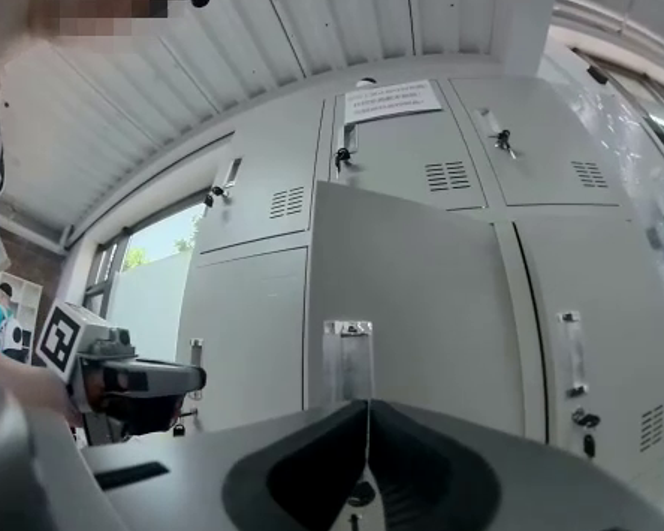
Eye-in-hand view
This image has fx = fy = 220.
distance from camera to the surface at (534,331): 0.208m
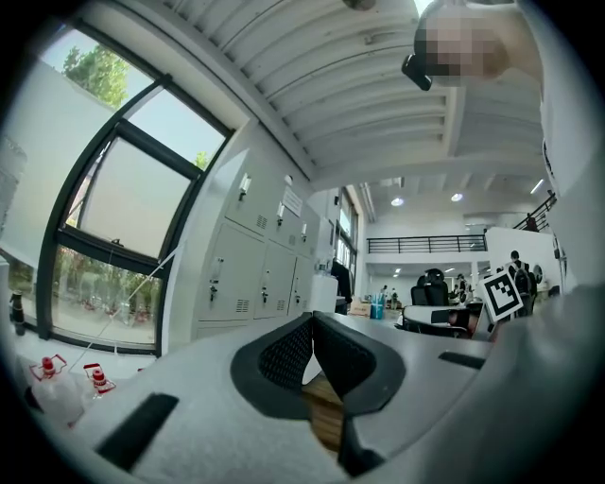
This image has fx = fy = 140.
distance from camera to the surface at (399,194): 4.885m
